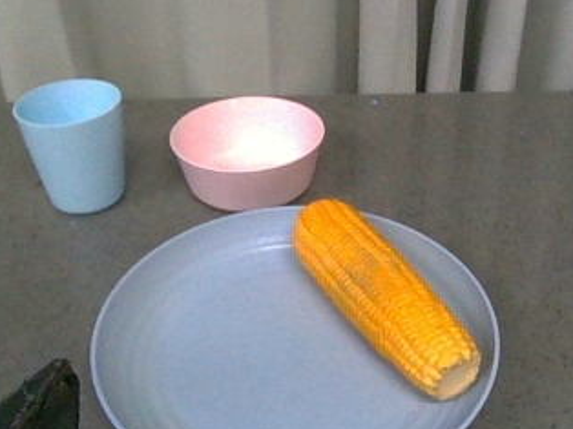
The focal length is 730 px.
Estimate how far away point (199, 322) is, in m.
0.450
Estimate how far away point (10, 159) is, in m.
0.643
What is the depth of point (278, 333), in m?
0.442
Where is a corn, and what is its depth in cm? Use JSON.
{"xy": [365, 276], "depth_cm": 42.0}
